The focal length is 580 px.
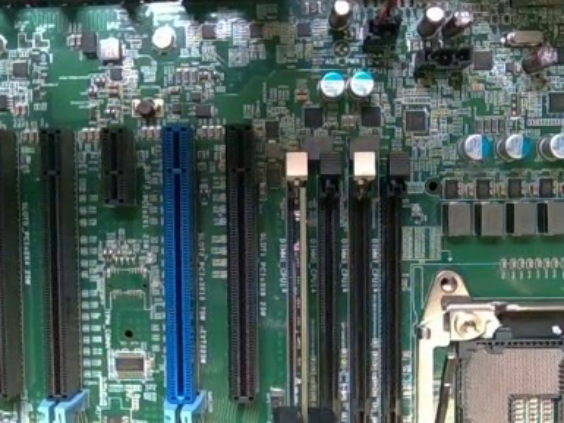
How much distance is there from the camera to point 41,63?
0.623ft

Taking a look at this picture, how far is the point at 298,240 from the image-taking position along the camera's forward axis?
187 millimetres

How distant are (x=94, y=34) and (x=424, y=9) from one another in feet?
0.36

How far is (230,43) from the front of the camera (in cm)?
19.0

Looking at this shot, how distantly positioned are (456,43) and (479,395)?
0.12 metres

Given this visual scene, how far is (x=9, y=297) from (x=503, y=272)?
0.535ft

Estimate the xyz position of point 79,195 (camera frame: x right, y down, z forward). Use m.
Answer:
(-0.068, -0.005, 0.191)

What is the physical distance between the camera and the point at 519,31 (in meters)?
0.19

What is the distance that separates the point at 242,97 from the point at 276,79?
1.2 centimetres

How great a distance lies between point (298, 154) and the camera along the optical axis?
17.2 centimetres

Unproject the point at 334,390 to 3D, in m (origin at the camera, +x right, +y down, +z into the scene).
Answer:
(0.017, 0.059, 0.191)

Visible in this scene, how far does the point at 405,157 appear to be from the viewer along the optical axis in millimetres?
172

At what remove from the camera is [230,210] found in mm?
187

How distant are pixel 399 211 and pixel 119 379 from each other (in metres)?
0.11

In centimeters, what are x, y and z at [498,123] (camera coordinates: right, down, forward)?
(7.0, -2.8, 18.9)

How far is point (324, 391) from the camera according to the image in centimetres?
19.1

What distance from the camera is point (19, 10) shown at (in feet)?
0.62
